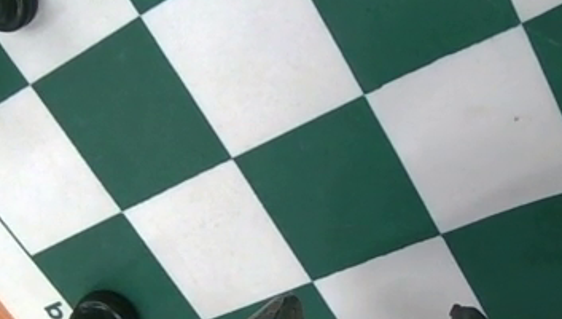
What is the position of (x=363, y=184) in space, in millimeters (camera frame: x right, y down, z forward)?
(20, 6, 158)

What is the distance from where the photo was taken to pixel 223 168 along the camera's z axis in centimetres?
17.0

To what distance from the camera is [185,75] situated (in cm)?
16.4

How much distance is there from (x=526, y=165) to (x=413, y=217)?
0.029 m

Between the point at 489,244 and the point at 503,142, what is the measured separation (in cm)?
2.6

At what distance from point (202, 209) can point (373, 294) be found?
4.8 cm

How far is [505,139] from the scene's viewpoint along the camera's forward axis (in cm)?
14.2

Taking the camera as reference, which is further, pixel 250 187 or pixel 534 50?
pixel 250 187

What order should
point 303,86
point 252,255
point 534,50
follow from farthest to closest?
1. point 252,255
2. point 303,86
3. point 534,50

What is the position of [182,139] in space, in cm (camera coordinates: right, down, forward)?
(-2.3, -0.4, 17.1)

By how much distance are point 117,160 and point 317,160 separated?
0.172ft

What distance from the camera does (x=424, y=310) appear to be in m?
0.166

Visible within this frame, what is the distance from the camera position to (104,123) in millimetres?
177

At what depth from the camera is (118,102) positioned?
173mm

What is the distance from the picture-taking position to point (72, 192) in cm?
19.0

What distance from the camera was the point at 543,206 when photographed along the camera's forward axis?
144 millimetres

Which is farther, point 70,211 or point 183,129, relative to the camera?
point 70,211

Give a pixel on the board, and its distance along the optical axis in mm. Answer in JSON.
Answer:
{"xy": [481, 160], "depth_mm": 146}
